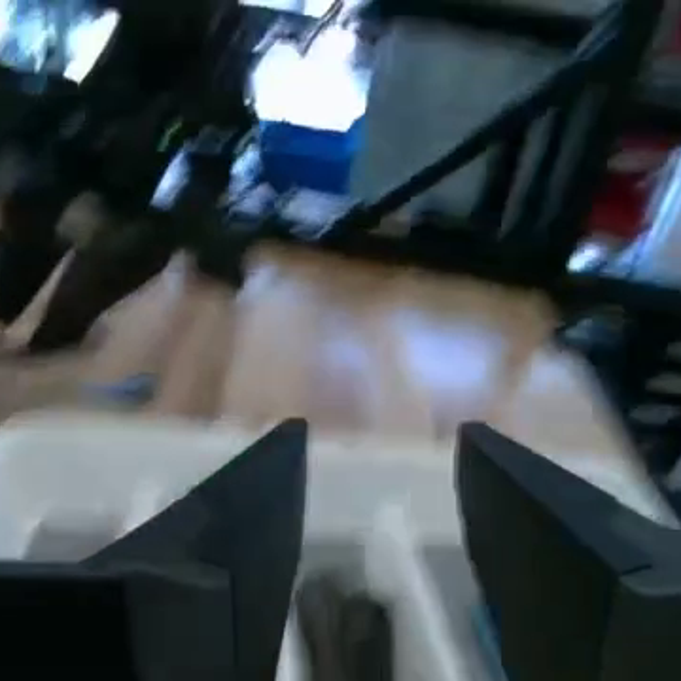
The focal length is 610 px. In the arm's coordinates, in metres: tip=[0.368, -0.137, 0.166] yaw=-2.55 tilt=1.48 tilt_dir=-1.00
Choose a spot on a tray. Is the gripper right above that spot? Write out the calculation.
Tray: at (74, 483)
Going straight down, the gripper lands: below the image
Offset right in the image ≈ -0.104 m
Offset up in the image ≈ 0.139 m
Image right, in the arm's axes = (cos(yaw), sin(yaw)) = (cos(-2.55), sin(-2.55)) = (-0.830, -0.558)
Image up, in the arm's axes = (-sin(yaw), cos(yaw)) = (0.558, -0.830)
Move = offset right * image right + offset up * image up = -0.104 * (-0.830, -0.558) + 0.139 * (0.558, -0.830) = (0.164, -0.057) m
New position = tip + move = (0.368, -0.137) + (0.164, -0.057) = (0.532, -0.194) m
Distance to move = sqrt(0.164^2 + (-0.057)^2) = 0.174 m
Lined up (within 0.02 m)? 0.174 >= 0.02, so no
